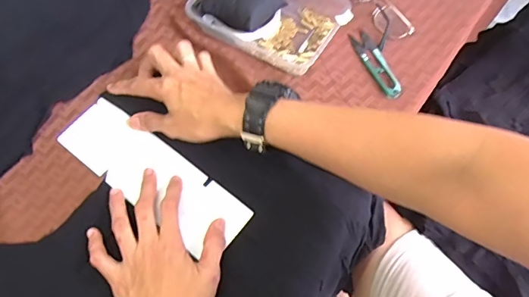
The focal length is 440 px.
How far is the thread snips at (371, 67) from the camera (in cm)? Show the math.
Edge pixels: (350, 35), (393, 98)
True size ≈ 9.2 cm
Apparent size = sqrt((393 - 350)^2 + (98 - 35)^2) = 76 px
Distance = focal length * true size / apparent size = 440 * 9.2 / 76 = 53.3 cm
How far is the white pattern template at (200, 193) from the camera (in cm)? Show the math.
Edge pixels: (80, 116), (231, 242)
True size ≈ 21.4 cm
Apparent size = sqrt((231 - 80)^2 + (242 - 116)^2) = 197 px
Distance = focal length * true size / apparent size = 440 * 21.4 / 197 = 47.8 cm
